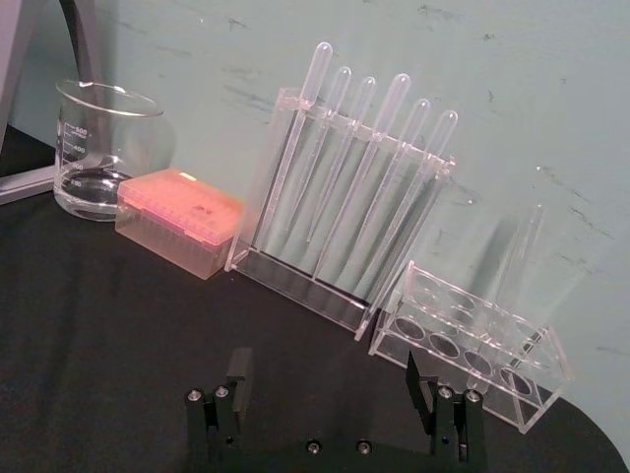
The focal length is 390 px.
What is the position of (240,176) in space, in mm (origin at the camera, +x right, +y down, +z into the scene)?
(-80, -67, 432)

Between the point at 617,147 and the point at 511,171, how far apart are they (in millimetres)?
80

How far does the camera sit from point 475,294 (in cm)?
39.7

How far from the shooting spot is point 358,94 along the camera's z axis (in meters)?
0.361

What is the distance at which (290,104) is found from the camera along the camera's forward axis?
35.5cm

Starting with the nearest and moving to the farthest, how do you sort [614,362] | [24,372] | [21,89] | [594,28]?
[24,372] < [594,28] < [614,362] < [21,89]

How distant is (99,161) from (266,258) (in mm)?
188

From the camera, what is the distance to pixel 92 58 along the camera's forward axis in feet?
1.261

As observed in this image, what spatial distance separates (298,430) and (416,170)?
0.246 m

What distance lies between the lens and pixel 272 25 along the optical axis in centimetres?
36.5

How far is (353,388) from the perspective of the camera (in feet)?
1.042

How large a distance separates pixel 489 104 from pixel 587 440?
1.071 ft

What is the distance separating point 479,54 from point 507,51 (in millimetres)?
21

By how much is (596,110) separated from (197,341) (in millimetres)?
368

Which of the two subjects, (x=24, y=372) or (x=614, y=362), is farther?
(x=614, y=362)

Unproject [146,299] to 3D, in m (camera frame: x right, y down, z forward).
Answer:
(-0.139, 0.052, 0.323)

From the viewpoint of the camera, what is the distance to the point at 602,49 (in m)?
0.295

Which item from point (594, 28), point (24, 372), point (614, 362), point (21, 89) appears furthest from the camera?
point (21, 89)

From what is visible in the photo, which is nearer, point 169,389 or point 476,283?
point 169,389

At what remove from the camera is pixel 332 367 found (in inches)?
13.00

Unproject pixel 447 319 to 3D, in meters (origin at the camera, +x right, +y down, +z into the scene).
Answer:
(0.127, 0.079, 0.365)

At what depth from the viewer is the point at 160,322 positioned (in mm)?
306

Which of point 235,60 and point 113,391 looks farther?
point 235,60
